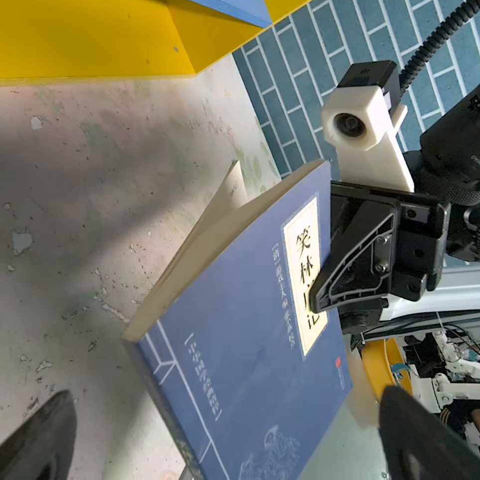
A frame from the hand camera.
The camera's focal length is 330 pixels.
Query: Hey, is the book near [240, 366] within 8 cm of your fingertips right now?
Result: yes
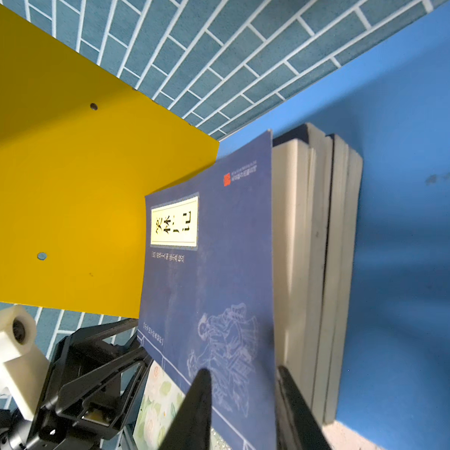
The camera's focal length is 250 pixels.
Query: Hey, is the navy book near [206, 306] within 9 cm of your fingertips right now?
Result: yes
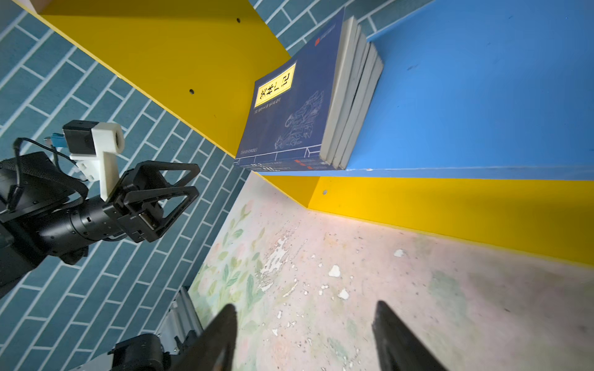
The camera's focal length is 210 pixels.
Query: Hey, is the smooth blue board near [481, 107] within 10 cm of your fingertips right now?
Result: no
